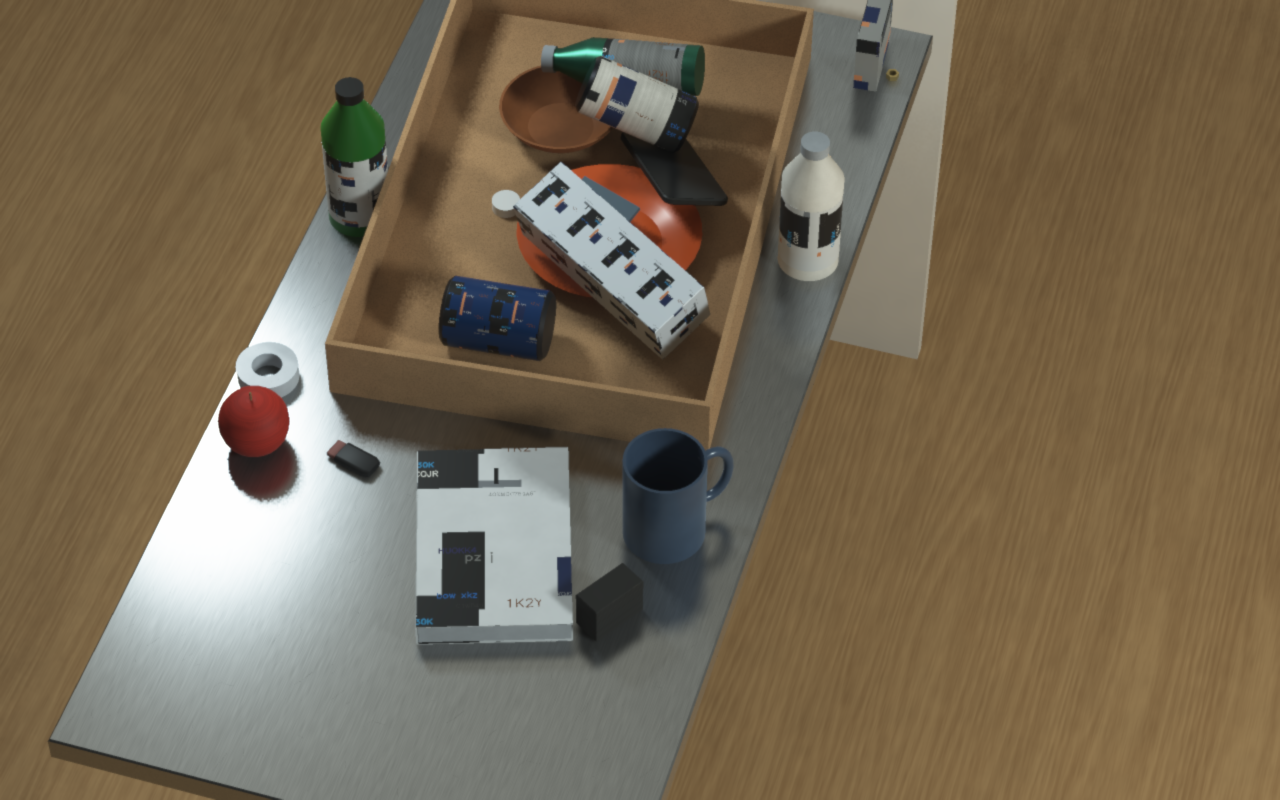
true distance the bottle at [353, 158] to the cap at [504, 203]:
0.19 m
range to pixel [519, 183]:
3.65 m
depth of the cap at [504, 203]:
3.61 m
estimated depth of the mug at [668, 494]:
3.23 m
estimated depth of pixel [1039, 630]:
4.04 m
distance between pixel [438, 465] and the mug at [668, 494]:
0.26 m
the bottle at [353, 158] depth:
3.51 m
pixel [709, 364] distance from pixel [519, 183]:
0.33 m
